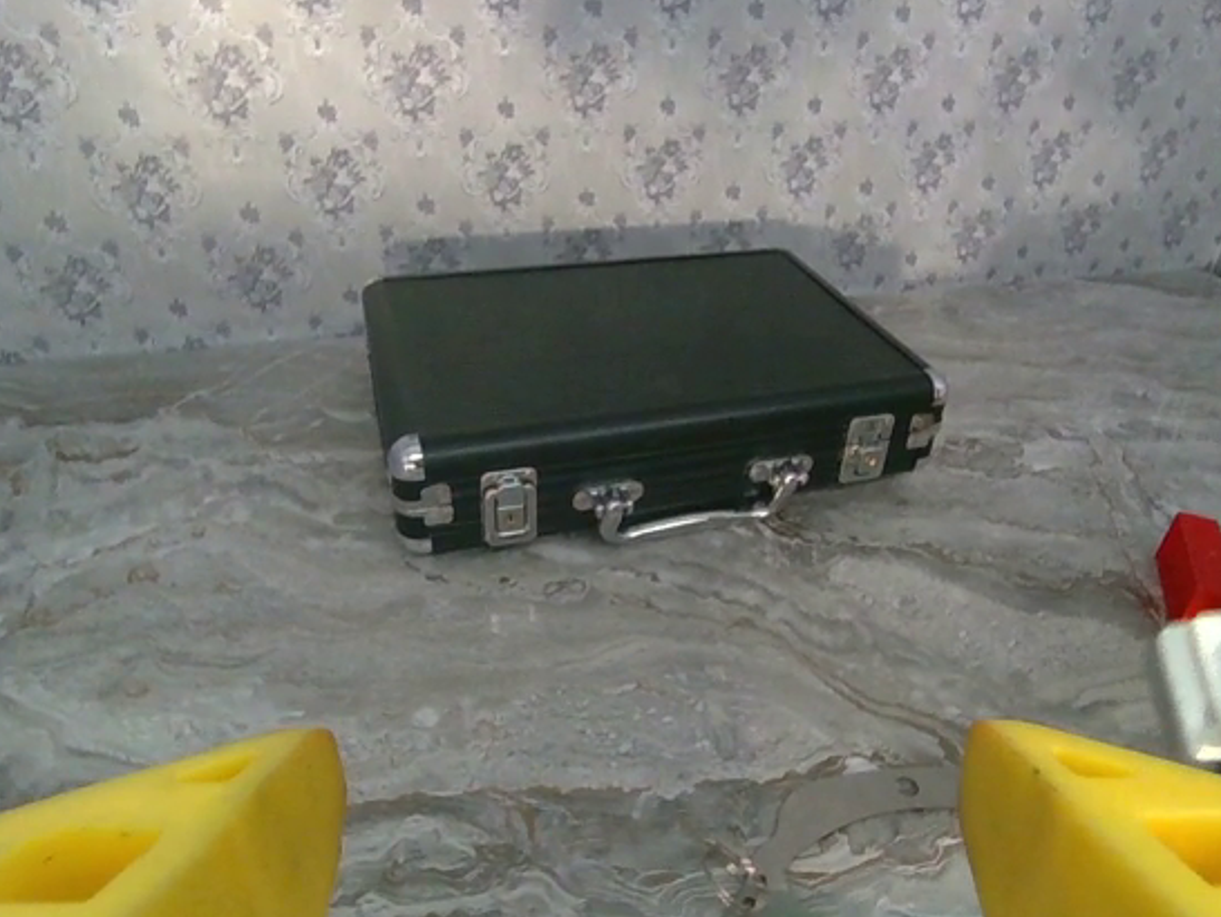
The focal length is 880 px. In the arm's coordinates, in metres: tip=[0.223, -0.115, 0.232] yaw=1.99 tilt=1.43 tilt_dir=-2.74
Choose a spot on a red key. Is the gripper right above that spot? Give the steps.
Red key: at (1195, 566)
Where the gripper would land: below the picture
Gap right in the picture ≈ 0.280 m
Gap up in the picture ≈ 0.258 m
Picture right, in the arm's axes = (cos(yaw), sin(yaw)) = (cos(1.99), sin(1.99)) = (-0.407, 0.913)
Picture up, in the arm's axes = (-sin(yaw), cos(yaw)) = (-0.913, -0.407)
Move = gap right · picture right + gap up · picture up = 0.280 · (-0.407, 0.913) + 0.258 · (-0.913, -0.407) = (-0.350, 0.151) m
Goal = tip + move = (0.223, -0.115) + (-0.350, 0.151) = (-0.127, 0.036) m
Distance to move = √((-0.350)² + 0.151²) = 0.381 m
Lined up (within 0.02 m)? 0.381 ≥ 0.02, so no
